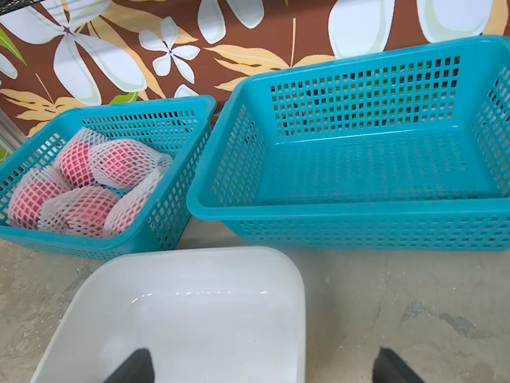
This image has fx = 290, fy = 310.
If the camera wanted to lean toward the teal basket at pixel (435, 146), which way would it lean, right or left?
Right

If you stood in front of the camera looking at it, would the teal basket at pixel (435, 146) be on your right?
No

